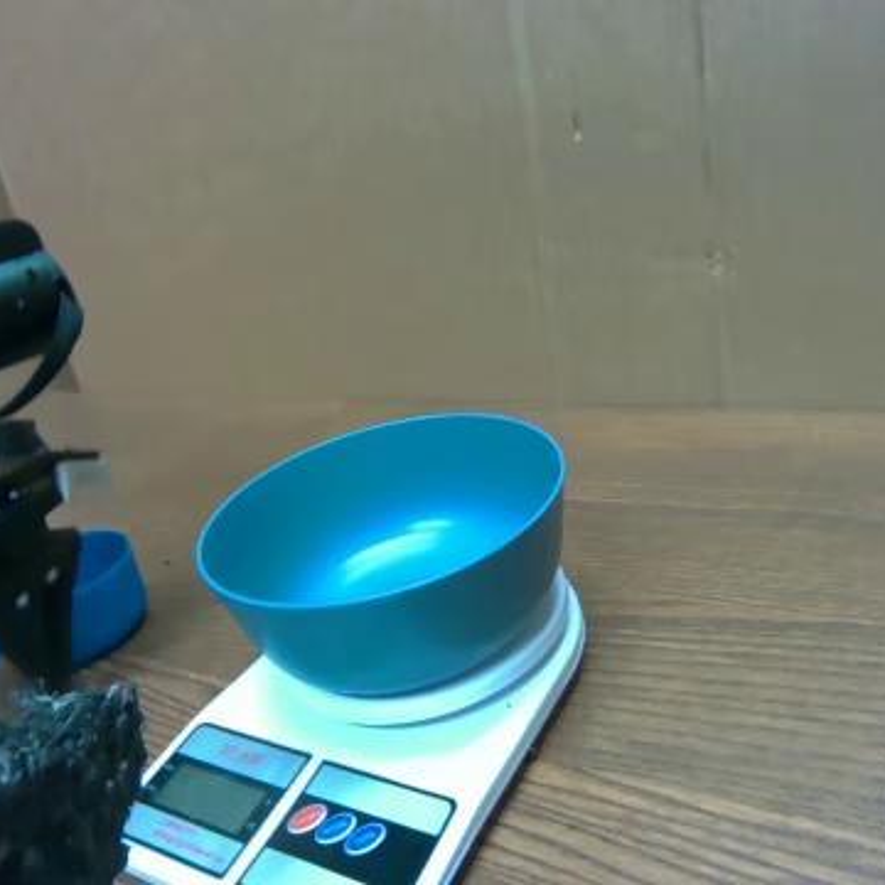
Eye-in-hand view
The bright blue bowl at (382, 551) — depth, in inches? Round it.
The camera is 17 in from the bright blue bowl at (382, 551).
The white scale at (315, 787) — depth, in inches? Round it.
The camera is 12 in from the white scale at (315, 787).
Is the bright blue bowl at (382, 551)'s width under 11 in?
yes
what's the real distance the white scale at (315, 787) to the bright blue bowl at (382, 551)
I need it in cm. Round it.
About 14 cm.
